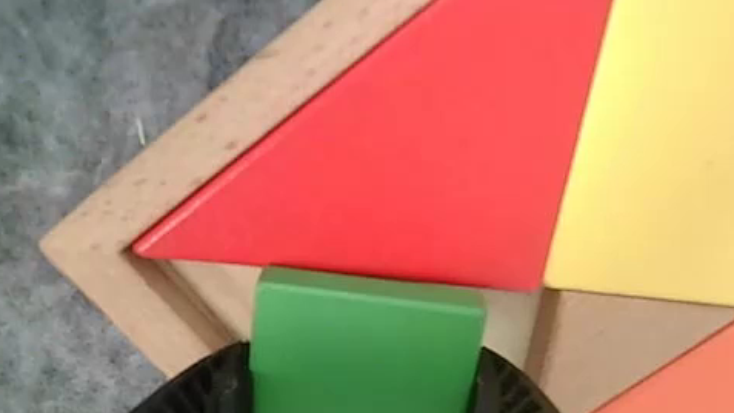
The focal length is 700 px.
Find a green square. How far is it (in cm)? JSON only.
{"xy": [363, 361], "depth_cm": 11.4}
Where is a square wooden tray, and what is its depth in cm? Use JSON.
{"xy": [279, 76], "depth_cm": 11.7}
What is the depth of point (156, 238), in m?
0.13
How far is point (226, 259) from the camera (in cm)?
12.7
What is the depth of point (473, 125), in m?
0.12
